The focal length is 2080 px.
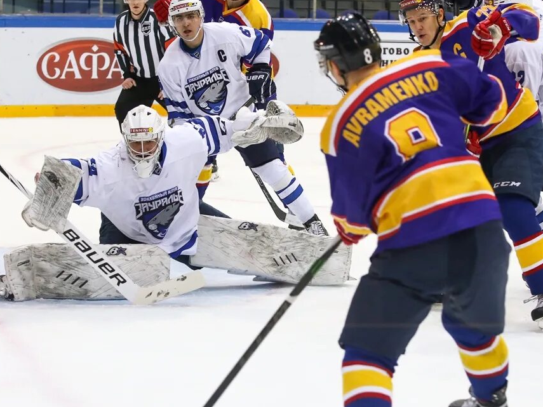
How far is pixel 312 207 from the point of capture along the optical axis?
9287mm

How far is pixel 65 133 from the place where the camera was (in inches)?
610

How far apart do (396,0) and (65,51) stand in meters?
3.26

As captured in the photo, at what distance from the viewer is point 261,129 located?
24.9ft

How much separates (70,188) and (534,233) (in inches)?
62.0

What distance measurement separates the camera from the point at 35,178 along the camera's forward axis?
692 centimetres

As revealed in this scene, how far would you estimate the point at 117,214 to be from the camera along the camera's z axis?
7.43 metres

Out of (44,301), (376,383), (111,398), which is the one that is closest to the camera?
(376,383)

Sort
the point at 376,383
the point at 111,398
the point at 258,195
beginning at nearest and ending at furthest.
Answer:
the point at 376,383 → the point at 111,398 → the point at 258,195

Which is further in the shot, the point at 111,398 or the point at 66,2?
the point at 66,2

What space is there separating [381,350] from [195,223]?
336cm

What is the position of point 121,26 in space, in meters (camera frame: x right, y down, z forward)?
(-0.88, -1.04, 12.27)

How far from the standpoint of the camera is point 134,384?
572cm

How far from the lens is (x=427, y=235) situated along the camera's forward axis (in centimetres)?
415

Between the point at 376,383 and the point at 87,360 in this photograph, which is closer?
the point at 376,383

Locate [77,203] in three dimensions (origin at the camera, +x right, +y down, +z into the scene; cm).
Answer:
(-66, 0, 713)

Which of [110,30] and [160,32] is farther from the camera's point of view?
[110,30]

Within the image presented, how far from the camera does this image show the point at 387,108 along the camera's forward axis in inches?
162

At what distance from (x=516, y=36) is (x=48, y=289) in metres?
1.90

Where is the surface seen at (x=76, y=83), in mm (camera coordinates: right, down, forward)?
(-1592, -980, 17055)

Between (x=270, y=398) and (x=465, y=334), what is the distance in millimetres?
1094

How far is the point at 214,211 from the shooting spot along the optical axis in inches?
340

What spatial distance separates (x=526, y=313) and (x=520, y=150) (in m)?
1.14
